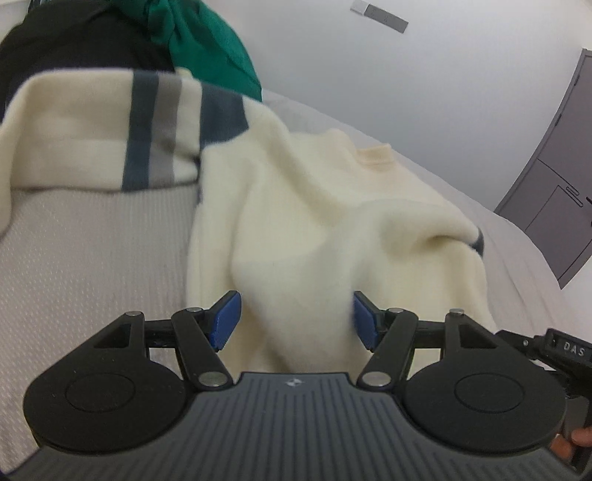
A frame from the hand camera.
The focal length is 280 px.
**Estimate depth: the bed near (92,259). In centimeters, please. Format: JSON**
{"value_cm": 19.6}

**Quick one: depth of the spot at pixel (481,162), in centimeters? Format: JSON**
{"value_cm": 155.7}

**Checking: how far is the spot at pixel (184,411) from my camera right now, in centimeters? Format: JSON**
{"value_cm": 4.9}

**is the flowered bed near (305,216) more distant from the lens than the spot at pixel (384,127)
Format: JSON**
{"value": null}

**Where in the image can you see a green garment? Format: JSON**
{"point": [207, 48]}

